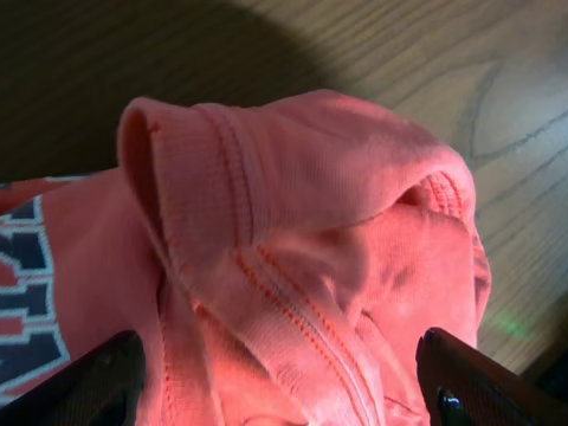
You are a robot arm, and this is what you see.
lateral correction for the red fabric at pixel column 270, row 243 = left: 0.002 m
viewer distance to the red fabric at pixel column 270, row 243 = 0.099 m
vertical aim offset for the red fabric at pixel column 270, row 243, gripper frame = up: 0.022 m
